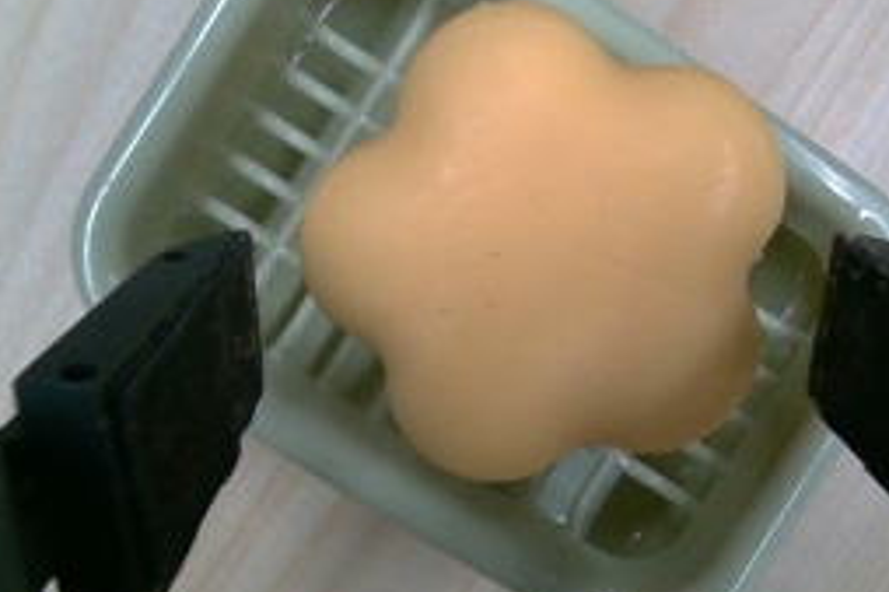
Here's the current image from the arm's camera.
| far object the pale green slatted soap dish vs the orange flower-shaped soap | The pale green slatted soap dish |
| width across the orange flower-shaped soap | 5.3cm |
